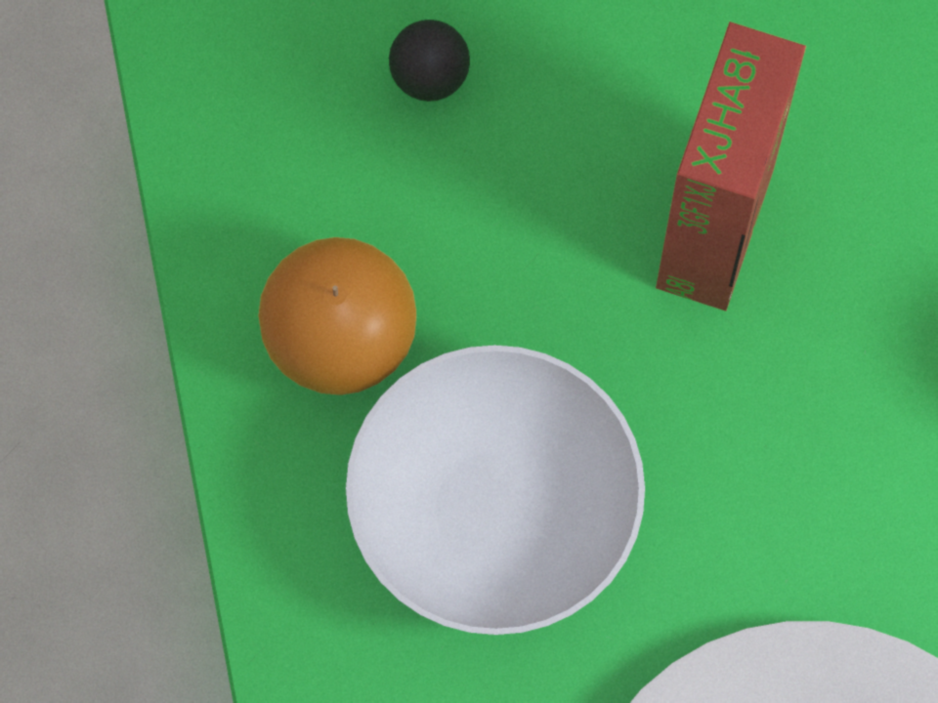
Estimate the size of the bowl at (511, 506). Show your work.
True size ≈ 14.7 cm
Edge pixels: (392, 386), (598, 593)
Apparent size = √((598 − 392)² + (593 − 386)²) = 292 px
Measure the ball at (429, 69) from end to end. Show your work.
True size ≈ 4.2 cm
Edge pixels: (429, 20), (429, 101)
Apparent size = 101 − 20 = 81 px
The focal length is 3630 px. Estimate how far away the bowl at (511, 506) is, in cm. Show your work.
Depth = focal length × true size ÷ apparent size = 3630 × 14.7 ÷ 292 = 182.7 cm
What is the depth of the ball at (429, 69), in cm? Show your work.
Depth = focal length × true size ÷ apparent size = 3630 × 4.2 ÷ 81 = 188.2 cm
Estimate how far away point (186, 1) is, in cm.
193.2
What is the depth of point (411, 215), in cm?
189.9
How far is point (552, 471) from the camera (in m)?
1.85
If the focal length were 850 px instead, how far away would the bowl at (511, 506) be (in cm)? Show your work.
Depth = focal length × true size ÷ apparent size = 850 × 14.7 ÷ 292 = 42.8 cm
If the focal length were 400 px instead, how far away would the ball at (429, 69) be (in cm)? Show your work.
Depth = focal length × true size ÷ apparent size = 400 × 4.2 ÷ 81 = 20.7 cm
